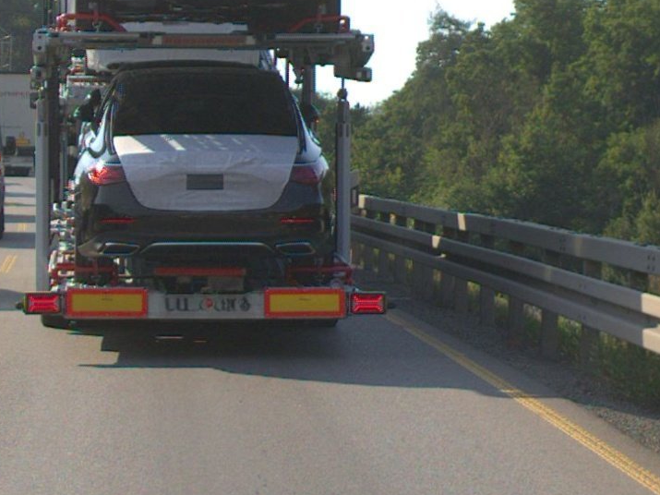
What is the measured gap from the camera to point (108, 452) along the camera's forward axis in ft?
51.1

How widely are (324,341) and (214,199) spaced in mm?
2933

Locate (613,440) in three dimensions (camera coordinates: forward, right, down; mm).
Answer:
(16292, 1454, 988)

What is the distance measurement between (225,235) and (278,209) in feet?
1.59

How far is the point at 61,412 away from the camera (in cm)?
1792

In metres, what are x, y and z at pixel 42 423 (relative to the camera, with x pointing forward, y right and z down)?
(17.21, -1.57, 0.95)

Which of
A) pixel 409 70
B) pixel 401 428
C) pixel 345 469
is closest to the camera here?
pixel 345 469

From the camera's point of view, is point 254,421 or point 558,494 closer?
point 558,494

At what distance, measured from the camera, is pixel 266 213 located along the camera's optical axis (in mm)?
21606

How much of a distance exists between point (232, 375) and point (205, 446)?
4.82 metres

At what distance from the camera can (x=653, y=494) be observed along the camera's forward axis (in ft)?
45.5

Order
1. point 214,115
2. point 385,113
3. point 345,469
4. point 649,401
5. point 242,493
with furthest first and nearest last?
1. point 385,113
2. point 214,115
3. point 649,401
4. point 345,469
5. point 242,493

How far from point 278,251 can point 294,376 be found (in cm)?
123

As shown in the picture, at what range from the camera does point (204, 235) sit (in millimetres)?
21475

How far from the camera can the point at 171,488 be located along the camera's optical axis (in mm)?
14128

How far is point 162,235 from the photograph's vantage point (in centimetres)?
2143

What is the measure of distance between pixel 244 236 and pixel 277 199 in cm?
184

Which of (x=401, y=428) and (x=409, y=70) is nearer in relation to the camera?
(x=401, y=428)

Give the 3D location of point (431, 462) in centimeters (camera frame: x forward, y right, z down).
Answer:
(1524, 49, 103)

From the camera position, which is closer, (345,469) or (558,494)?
(558,494)

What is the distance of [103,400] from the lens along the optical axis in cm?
1862

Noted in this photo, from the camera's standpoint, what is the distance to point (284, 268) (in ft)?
76.8

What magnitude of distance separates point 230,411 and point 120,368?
10.2 ft
